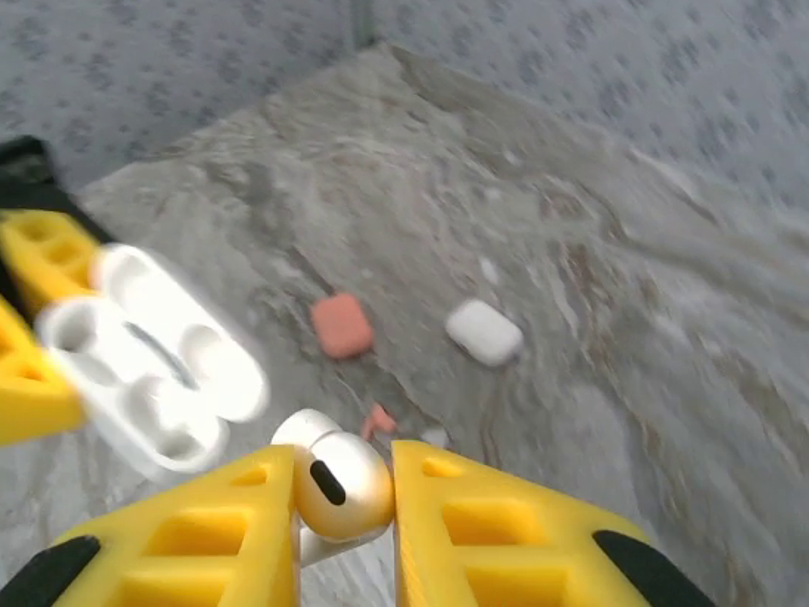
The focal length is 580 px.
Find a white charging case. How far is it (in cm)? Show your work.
Position in the image: (161, 374)
Opposite edges: (80, 297), (225, 442)
Apparent size = √((225 - 80)² + (442 - 297)²) = 205 px
Actual size ≈ 5.5 cm
Depth = focal length · actual size / apparent size = 580 · 5.5 / 205 = 15.6 cm
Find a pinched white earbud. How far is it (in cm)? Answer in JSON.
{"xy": [344, 489], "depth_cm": 8.2}
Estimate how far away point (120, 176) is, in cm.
71.8
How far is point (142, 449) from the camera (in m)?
0.142
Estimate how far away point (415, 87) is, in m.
0.790
